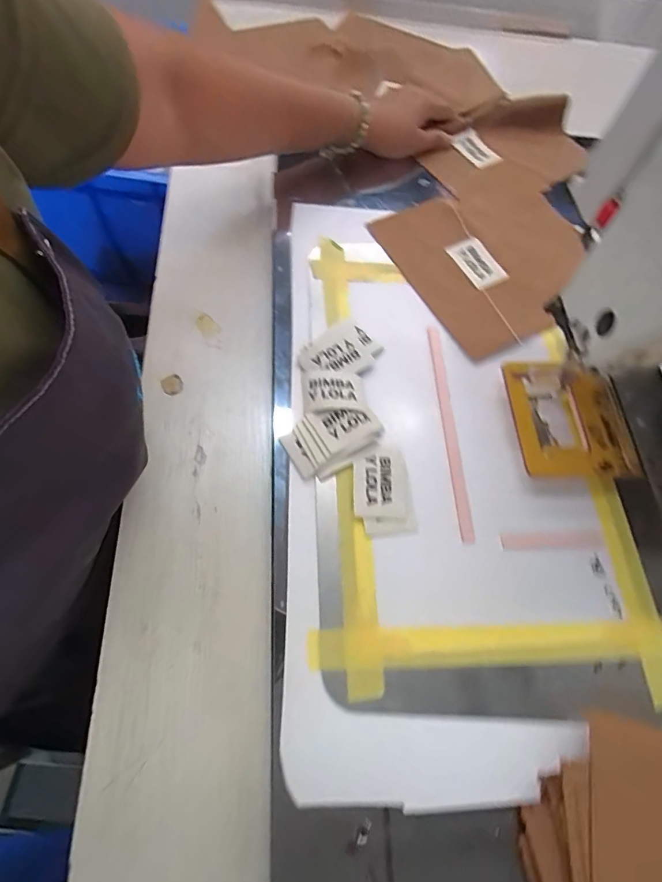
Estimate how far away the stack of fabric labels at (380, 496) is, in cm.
32.2
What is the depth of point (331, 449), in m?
0.326
